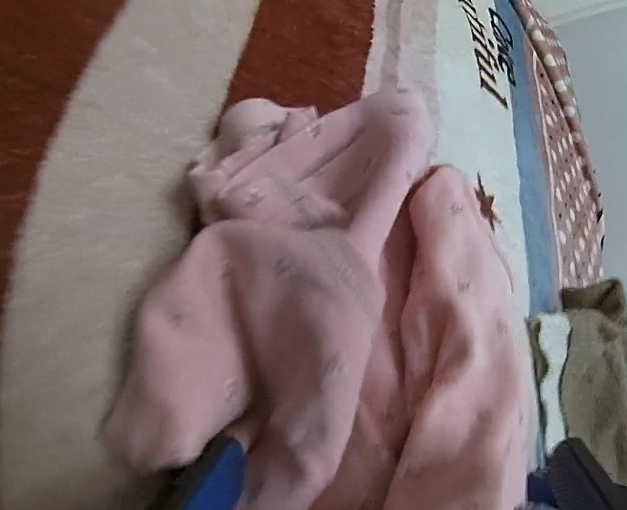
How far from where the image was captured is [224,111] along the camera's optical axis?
0.172 meters

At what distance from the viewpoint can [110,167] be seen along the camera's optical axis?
137mm

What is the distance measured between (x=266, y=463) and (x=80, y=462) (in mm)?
62

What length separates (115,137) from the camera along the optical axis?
0.140m

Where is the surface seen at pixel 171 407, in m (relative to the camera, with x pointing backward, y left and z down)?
(-0.111, 0.042, 0.041)

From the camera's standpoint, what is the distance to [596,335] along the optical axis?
33.4 centimetres

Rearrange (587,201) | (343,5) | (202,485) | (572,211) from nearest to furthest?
1. (202,485)
2. (343,5)
3. (572,211)
4. (587,201)

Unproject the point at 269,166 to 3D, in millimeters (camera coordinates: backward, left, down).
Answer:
(-148, 16, -31)

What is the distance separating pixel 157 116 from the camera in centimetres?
15.2

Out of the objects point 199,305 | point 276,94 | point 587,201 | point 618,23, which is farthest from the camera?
point 618,23

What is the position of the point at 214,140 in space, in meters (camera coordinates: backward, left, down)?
(-0.164, 0.041, -0.046)

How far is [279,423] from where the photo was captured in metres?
0.119

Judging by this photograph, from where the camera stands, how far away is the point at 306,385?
118 mm

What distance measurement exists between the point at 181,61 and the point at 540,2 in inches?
100.69

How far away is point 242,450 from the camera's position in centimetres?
11.7

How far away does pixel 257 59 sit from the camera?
0.189 metres

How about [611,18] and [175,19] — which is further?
[611,18]

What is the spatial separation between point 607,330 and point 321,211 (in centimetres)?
35.7

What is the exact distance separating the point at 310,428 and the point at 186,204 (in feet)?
0.300

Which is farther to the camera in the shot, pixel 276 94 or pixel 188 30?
pixel 276 94

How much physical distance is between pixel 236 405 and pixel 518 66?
1.778 ft

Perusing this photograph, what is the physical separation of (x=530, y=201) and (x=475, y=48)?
0.562 feet

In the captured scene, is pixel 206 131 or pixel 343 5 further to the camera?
pixel 343 5
